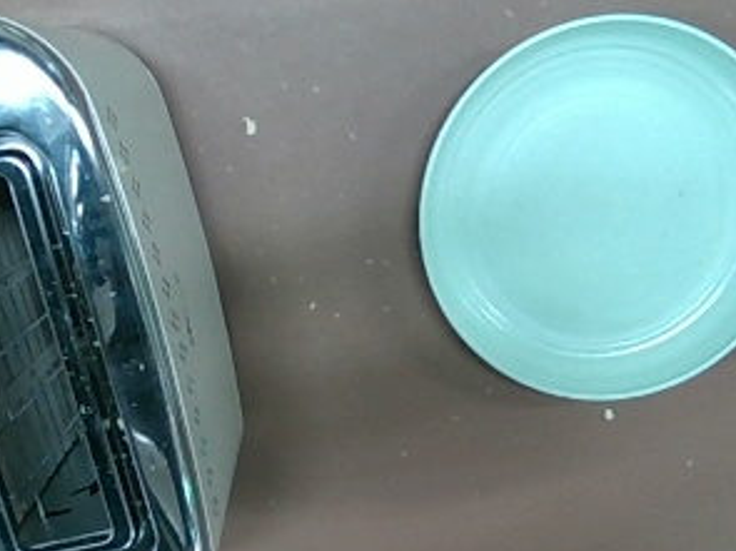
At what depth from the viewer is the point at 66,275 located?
327mm

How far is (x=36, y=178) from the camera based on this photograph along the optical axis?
0.320m

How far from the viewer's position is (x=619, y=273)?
524mm

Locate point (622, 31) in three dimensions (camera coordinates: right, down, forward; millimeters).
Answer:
(126, -121, 487)

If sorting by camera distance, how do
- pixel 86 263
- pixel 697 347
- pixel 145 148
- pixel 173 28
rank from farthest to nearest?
pixel 697 347, pixel 173 28, pixel 145 148, pixel 86 263

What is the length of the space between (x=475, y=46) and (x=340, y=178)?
9.7cm

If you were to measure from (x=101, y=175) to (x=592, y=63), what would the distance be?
275 millimetres

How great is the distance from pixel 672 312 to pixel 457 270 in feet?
0.398

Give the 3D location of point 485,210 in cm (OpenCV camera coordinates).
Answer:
(6.1, -3.4, 51.2)

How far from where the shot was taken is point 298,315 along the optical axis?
1.722 ft

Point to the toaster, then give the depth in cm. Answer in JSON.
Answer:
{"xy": [140, 273], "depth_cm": 33.5}

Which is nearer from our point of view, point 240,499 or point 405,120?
point 405,120

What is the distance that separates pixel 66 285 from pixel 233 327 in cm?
20.1

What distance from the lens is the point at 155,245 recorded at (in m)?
0.367

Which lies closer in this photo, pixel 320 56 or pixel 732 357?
pixel 320 56

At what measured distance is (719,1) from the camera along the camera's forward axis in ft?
1.652

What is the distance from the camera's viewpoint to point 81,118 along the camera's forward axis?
1.053 ft

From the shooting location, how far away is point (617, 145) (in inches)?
20.08
